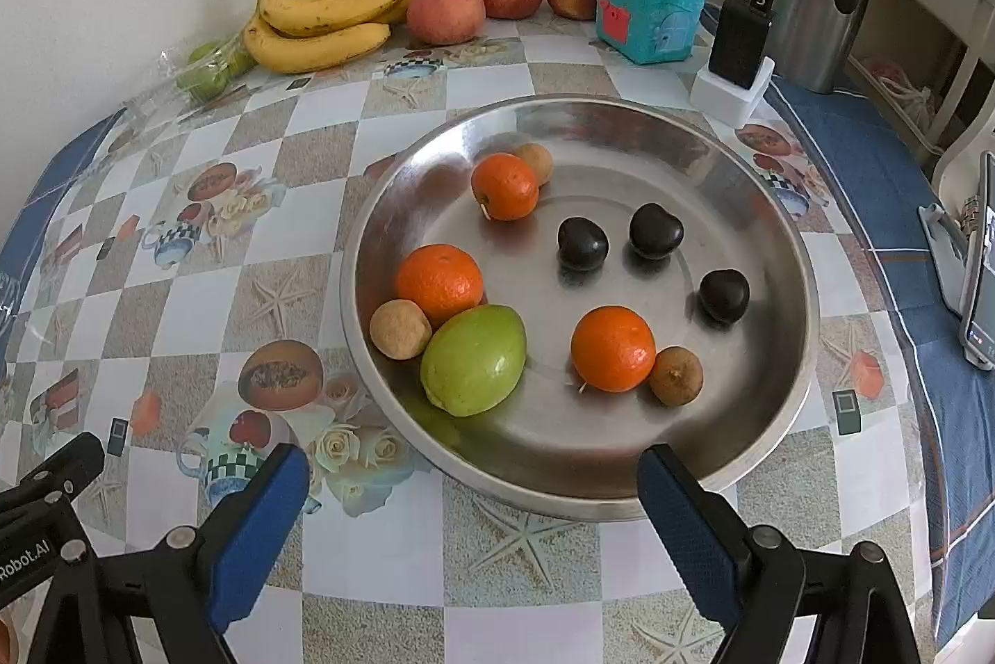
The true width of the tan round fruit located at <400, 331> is 2.5 cm.
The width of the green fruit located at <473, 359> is 4.4 cm.
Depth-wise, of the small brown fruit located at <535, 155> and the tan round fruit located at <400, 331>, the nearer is the tan round fruit.
